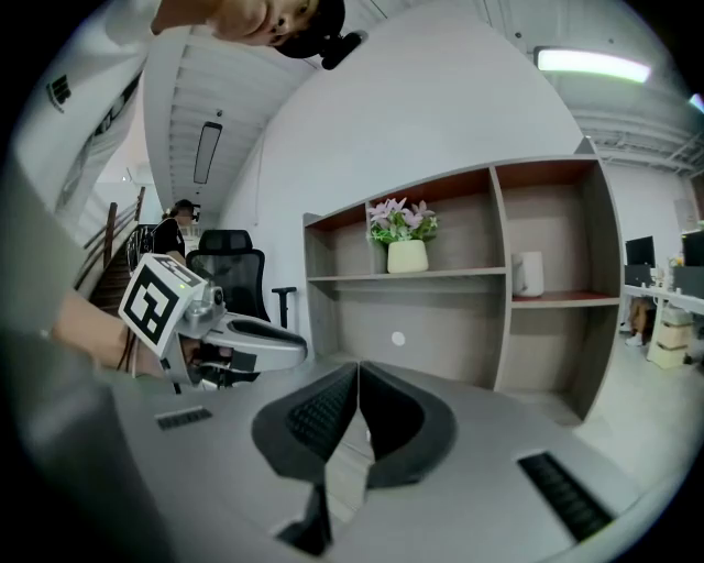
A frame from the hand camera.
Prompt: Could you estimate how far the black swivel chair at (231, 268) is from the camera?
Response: In this image, the depth of the black swivel chair at (231, 268) is roughly 98.2 centimeters.

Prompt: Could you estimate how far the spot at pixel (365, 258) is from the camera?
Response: In this image, the depth of the spot at pixel (365, 258) is roughly 60.4 centimeters.

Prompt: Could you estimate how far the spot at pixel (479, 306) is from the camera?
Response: In this image, the depth of the spot at pixel (479, 306) is roughly 38.1 centimeters.

